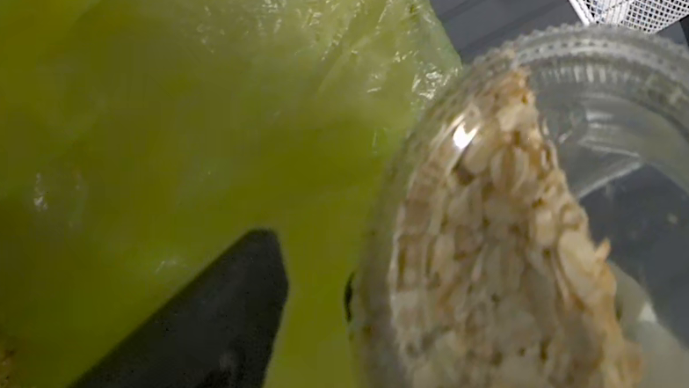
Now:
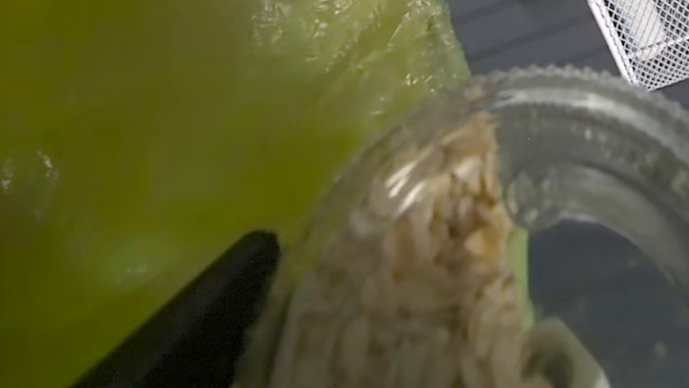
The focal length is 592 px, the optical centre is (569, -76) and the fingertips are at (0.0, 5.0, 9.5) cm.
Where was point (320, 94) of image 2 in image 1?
[320, 80]
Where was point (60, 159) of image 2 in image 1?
[87, 171]
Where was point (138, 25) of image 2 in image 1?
[153, 30]
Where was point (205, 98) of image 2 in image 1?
[218, 91]
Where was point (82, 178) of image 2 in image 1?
[109, 186]
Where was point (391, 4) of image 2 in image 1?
out of view
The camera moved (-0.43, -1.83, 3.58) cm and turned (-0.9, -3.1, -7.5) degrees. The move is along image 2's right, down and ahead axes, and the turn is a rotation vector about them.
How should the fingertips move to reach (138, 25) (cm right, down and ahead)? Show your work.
Match in image 1: (153, 30)
Lens distortion: small
Corrected for the turn = (153, 30) rotated by (0.9, 3.1, 7.5) degrees = (191, -34)
Disparity in y = -34 − 25 = -59 px
Pixels from centre = -34 − (-76) = 42 px
Depth = (focal length × move down − pixels from centre × move ahead) / disparity = (592 × (-1.83) − 42 × 3.58) / (-59) = (-1083.36 − 150.36) / (-59) = -1233.72 / (-59) = 20.9 cm
Right of the camera ≈ -15.3 cm
Down from the camera ≈ 3.3 cm
From the fingertips = (right, down, depth) − fingertips = (-15.3, 3.3, 20.9) − (0.0, 5.0, 9.5) = (-15.3, -1.7, 11.4) cm
Between the fingers? no
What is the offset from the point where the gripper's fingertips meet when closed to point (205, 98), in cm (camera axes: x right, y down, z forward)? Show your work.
Match in image 1: (218, 91)
Lens distortion: small
Corrected for the turn = (218, 91) rotated by (0.9, 3.1, 7.5) degrees = (244, 33)
Disparity in y = 33 − 98 = -65 px
Pixels from centre = 33 − (-76) = 109 px
Depth = (focal length × move down − pixels from centre × move ahead) / disparity = (592 × (-1.83) − 109 × 3.58) / (-65) = (-1083.36 − 390.22) / (-65) = -1473.58 / (-65) = 22.7 cm
Right of the camera ≈ -14.0 cm
Down from the camera ≈ 6.2 cm
From the fingertips = (right, down, depth) − fingertips = (-14.0, 6.2, 22.7) − (0.0, 5.0, 9.5) = (-14.0, 1.2, 13.2) cm
Between the fingers? no
